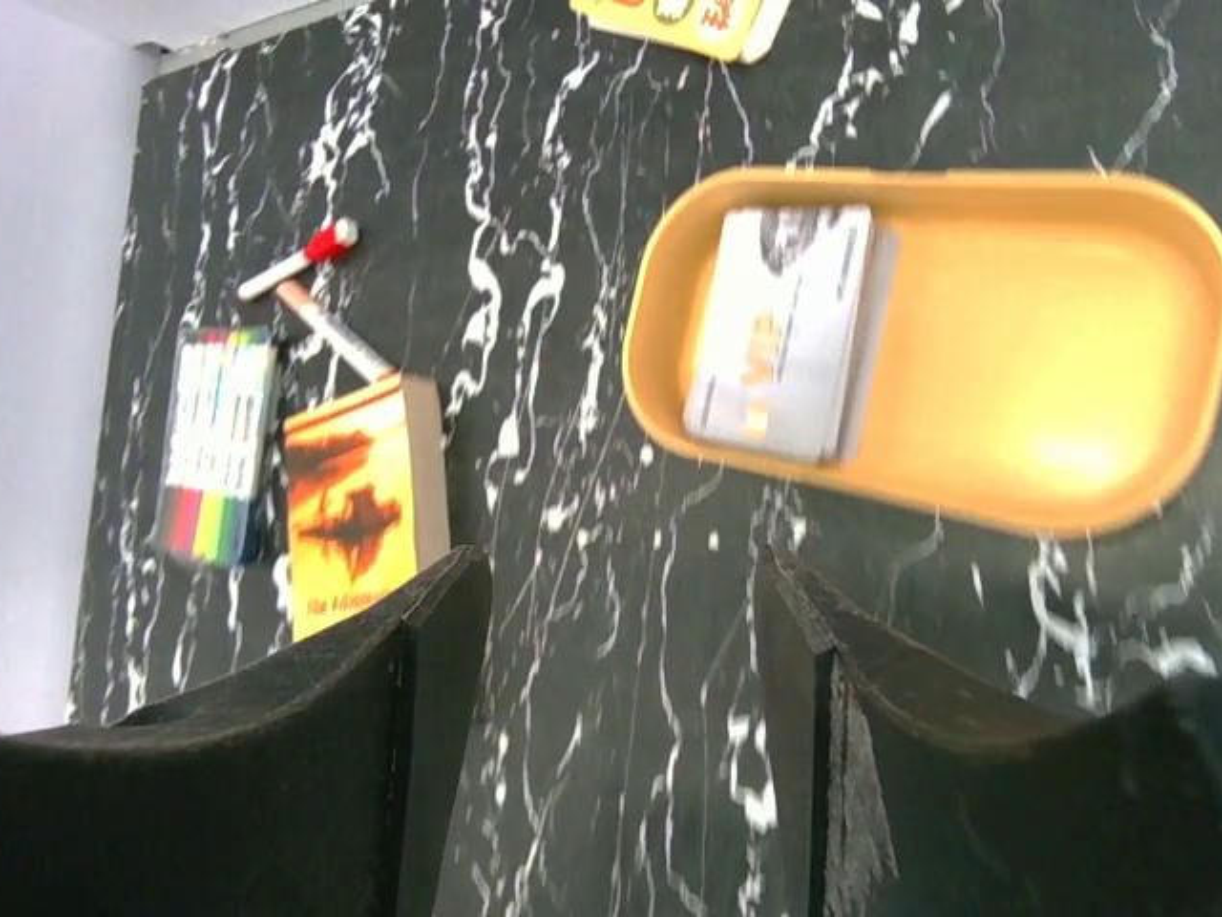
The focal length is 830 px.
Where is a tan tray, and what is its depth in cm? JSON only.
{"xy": [1060, 323], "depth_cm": 26.4}
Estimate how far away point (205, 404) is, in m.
0.52
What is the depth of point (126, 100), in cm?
66.4
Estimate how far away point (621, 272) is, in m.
0.37
